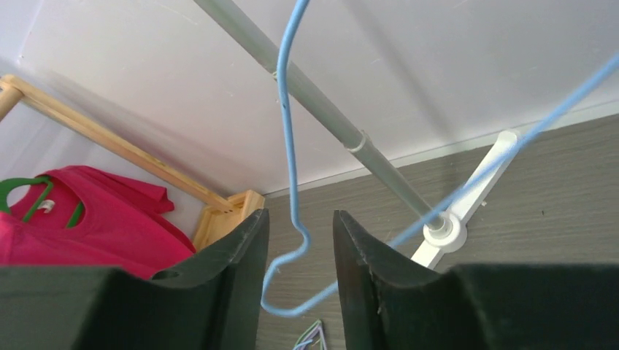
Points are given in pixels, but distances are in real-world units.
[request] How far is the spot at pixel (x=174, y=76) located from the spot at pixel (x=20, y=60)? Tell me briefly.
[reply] Approximately 12.9 inches.
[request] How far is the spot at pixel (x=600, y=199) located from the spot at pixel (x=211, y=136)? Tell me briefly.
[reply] Approximately 26.4 inches.
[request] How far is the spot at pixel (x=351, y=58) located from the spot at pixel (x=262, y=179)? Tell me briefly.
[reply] Approximately 17.2 inches.
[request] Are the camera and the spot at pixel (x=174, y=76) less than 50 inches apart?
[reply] Yep
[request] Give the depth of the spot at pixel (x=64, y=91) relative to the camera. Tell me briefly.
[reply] Roughly 26.6 inches.
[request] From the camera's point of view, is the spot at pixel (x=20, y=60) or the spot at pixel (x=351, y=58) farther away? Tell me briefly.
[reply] The spot at pixel (x=20, y=60) sits farther back.
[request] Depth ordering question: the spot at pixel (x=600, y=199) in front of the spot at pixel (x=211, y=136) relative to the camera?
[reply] Yep
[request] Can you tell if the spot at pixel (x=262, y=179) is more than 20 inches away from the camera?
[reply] Yep
